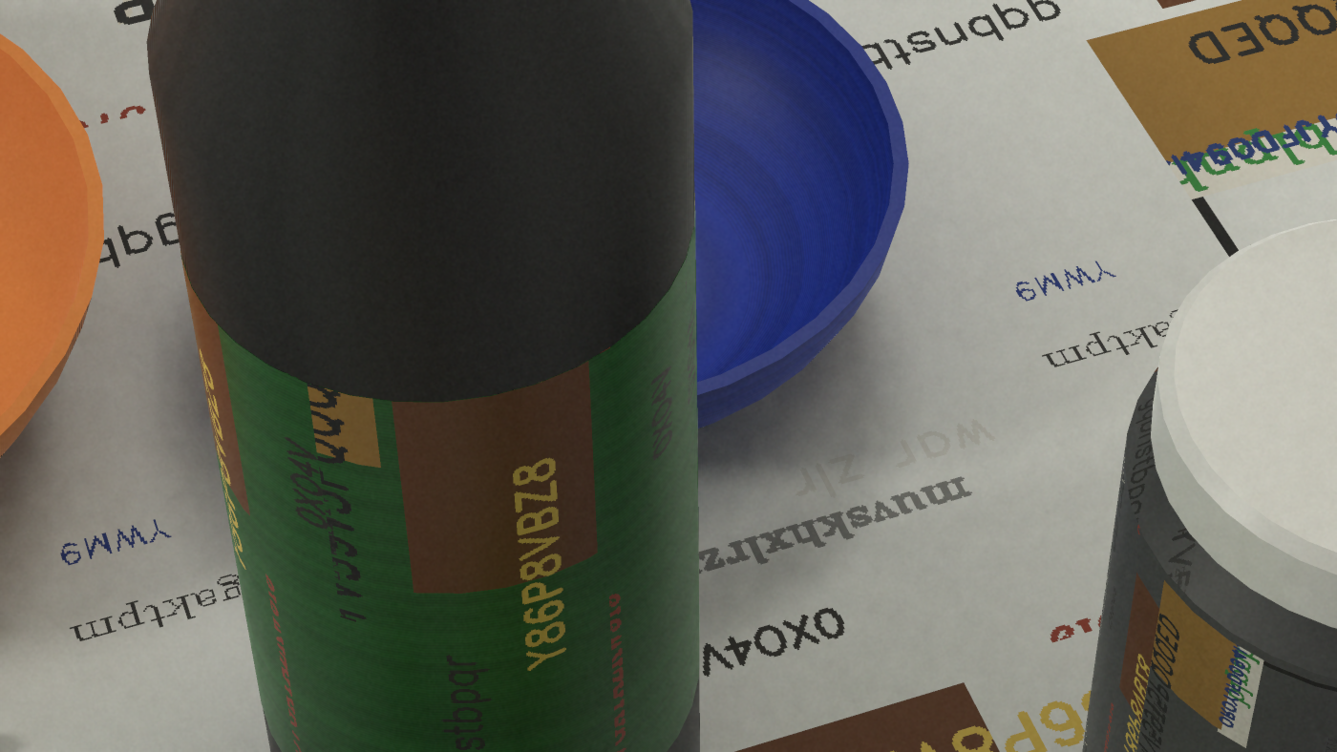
Q: Estimate the distance that separates the point at (541, 556) and the point at (725, 319). [inches] Leave out the unit.
A: 7.3
Q: Given the point at (541, 556) and the point at (725, 319), return the one closer to the camera.
A: point at (541, 556)
Q: What's the range from the camera to the point at (807, 626) in inches? Leave out the unit.
A: 24.2
